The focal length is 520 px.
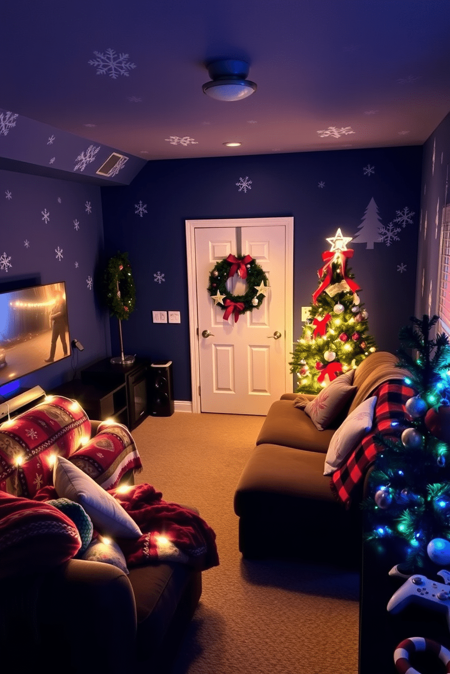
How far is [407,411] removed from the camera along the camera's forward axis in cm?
180

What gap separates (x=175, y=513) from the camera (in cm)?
257

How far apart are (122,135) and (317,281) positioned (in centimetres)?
225

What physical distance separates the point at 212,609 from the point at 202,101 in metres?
2.67

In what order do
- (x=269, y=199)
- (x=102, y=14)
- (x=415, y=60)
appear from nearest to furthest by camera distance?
(x=102, y=14) < (x=415, y=60) < (x=269, y=199)

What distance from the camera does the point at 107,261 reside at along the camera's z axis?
5.52 m

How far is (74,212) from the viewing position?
486 cm

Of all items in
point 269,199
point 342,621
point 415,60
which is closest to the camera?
point 415,60

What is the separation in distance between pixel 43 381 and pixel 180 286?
1.67 meters

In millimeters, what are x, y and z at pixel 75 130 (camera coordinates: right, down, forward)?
(-987, -1368, 3465)

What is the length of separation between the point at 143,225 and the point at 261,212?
3.99 ft

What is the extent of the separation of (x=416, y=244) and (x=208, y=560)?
3.43 metres

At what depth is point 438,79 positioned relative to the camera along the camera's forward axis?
242cm

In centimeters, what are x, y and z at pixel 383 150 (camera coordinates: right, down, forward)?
(140, -165, 464)

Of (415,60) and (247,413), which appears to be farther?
(247,413)

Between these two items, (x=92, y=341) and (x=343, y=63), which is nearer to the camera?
(x=343, y=63)

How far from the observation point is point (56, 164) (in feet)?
12.7

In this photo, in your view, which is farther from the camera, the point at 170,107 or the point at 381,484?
the point at 170,107

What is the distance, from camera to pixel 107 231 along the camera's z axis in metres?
5.44

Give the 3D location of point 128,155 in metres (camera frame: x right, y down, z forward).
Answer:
(-0.85, -1.59, 4.59)

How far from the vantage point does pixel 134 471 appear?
3215mm

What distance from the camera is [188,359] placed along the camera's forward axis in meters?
5.53

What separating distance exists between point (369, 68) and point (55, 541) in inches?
89.1
